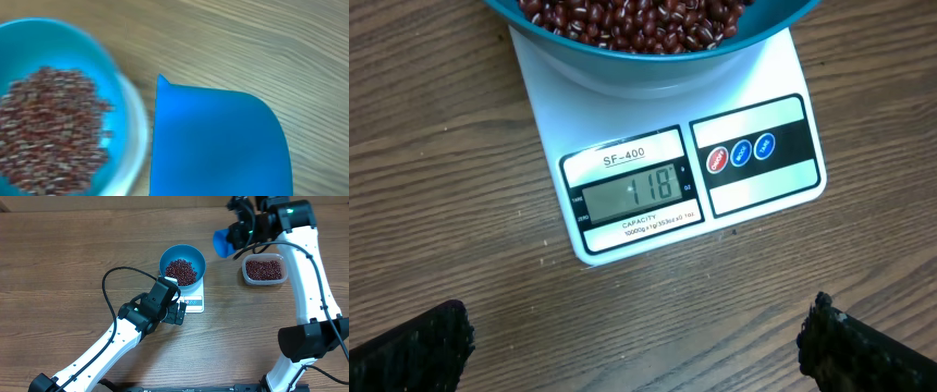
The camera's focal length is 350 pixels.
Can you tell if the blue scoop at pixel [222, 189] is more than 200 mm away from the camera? nope
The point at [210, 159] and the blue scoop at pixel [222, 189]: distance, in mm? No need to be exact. 9 mm
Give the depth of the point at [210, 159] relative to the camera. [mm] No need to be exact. 100 mm
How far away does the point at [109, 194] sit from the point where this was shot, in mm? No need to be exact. 325 mm
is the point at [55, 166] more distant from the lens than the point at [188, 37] nope
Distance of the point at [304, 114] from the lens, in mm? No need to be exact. 338 mm
